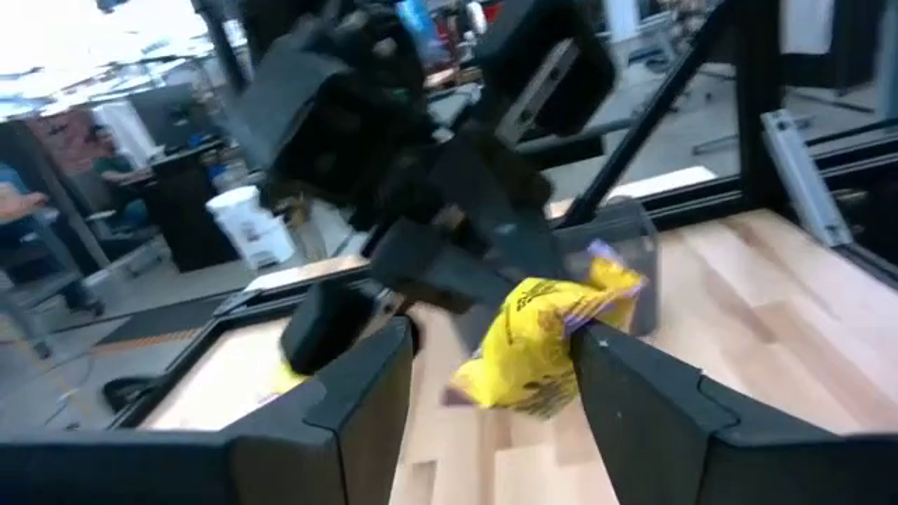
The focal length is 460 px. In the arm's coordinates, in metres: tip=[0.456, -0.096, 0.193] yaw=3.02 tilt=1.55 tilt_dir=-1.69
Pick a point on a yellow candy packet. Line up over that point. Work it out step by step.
Yellow candy packet: at (515, 376)
Where the gripper would land: (505, 375)
Offset right in the image ≈ 0.003 m
Offset up in the image ≈ 0.000 m
Image right, in the arm's axes = (cos(yaw), sin(yaw)) = (cos(3.02), sin(3.02)) = (-0.993, 0.121)
Image up, in the arm's axes = (-sin(yaw), cos(yaw)) = (-0.121, -0.993)
Move = offset right × image right + offset up × image up = 0.003 × (-0.993, 0.121) + 0.000 × (-0.121, -0.993) = (-0.003, 0.000) m
New position = tip + move = (0.456, -0.096) + (-0.003, 0.000) = (0.453, -0.096) m
Length of the move = √((-0.003)² + 0.000²) = 0.003 m
Lined up before moving (within 0.02 m)? 0.003 < 0.02, so yes
